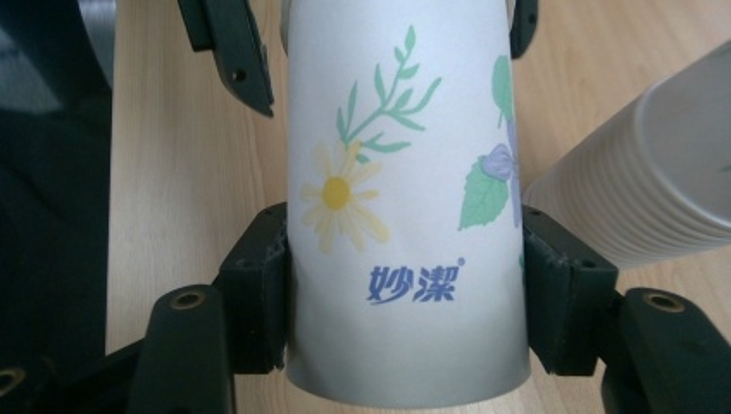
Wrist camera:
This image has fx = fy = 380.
In camera coordinates, the single paper cup located at column 406, row 216 has a depth of 7.2 centimeters.
Between the spot at pixel column 126, row 31 and the spot at pixel column 650, row 118, the more distant from the lens is the spot at pixel column 126, row 31.
Comparing how far the spot at pixel column 252, row 302 and the spot at pixel column 164, row 269 are from the camera, the nearer is the spot at pixel column 252, row 302.
The distance from the camera to the spot at pixel column 114, row 171 minus the distance to the spot at pixel column 164, row 328 comes out to 17.0 centimeters.
